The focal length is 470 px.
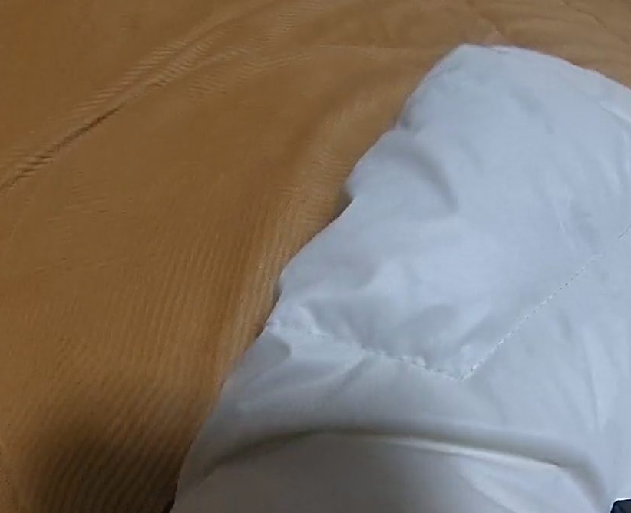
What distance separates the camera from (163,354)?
142 mm

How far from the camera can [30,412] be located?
124 mm

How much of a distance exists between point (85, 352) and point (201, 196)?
2.90 inches

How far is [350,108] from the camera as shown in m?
0.230

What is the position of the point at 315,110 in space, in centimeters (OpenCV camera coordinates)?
(-0.2, -7.2, 22.5)

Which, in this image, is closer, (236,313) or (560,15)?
(236,313)

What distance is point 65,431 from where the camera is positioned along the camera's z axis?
12.3 cm

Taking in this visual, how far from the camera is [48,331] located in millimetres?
140

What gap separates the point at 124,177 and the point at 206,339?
3.26 inches

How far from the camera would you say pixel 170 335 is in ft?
0.480

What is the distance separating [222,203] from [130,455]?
9.8 cm

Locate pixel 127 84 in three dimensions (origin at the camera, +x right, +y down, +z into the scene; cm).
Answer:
(-9.8, -9.0, 21.6)

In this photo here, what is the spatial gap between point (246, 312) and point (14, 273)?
0.299 ft

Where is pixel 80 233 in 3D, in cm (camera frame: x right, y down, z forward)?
(-9.0, -1.3, 16.4)

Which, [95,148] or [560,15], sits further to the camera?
[560,15]

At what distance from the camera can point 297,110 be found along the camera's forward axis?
0.733ft

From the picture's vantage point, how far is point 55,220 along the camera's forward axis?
16.6 cm

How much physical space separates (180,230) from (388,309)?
0.103 meters

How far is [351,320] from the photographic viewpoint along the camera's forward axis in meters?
0.095

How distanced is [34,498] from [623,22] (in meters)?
0.823
